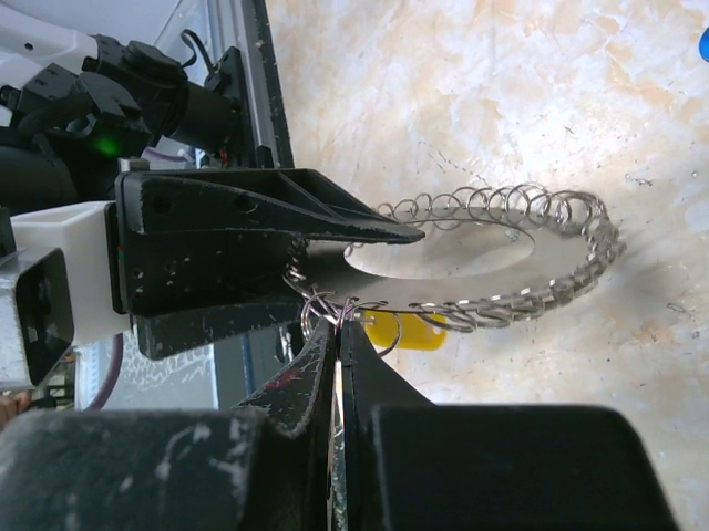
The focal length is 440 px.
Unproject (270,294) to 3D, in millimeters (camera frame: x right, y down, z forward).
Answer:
(-38, 12, 200)

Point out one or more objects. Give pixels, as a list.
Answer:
- keyring [504, 260]

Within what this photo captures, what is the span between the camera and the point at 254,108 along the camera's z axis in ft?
1.498

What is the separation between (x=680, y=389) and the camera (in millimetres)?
183

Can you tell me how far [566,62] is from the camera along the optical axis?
9.29 inches

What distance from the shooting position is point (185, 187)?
0.558 ft

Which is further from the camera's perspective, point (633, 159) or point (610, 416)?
point (633, 159)

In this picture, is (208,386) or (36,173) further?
(208,386)

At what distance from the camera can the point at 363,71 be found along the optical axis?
1.148ft

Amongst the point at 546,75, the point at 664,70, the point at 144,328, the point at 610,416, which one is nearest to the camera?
the point at 610,416

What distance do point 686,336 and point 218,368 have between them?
0.378m

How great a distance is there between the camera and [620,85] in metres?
0.215

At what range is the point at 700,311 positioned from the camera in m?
0.182

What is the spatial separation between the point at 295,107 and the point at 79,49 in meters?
0.177

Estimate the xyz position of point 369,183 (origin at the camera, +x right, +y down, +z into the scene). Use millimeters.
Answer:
(11, -65, 330)

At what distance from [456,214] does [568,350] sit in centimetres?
10.3

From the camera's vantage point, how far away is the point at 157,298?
18.5 centimetres

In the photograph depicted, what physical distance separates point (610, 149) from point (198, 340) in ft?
0.715
